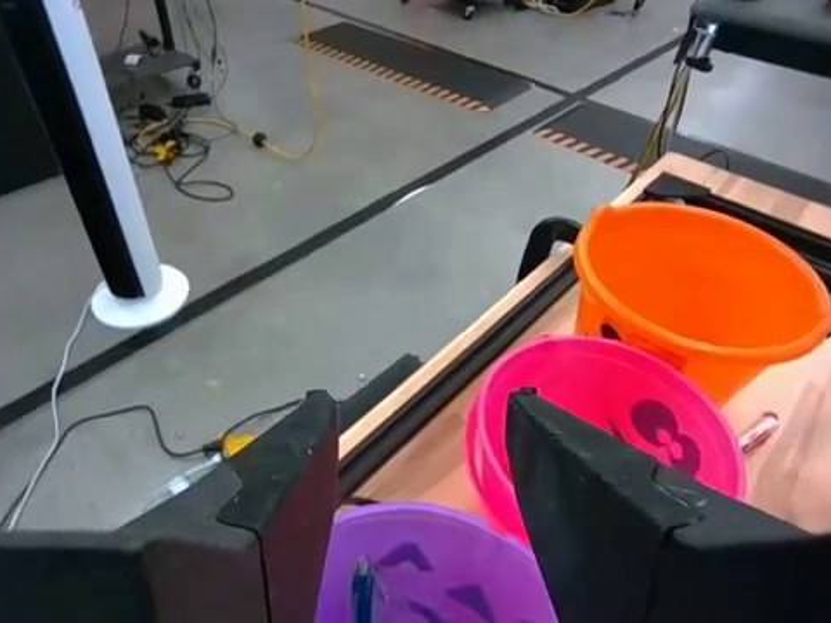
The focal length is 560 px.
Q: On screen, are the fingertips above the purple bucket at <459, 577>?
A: yes
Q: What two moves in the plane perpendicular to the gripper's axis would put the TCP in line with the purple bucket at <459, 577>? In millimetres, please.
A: 33 right, 164 down
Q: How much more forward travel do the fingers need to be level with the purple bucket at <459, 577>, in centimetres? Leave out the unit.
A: 12.4
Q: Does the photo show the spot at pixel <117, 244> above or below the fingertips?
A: above
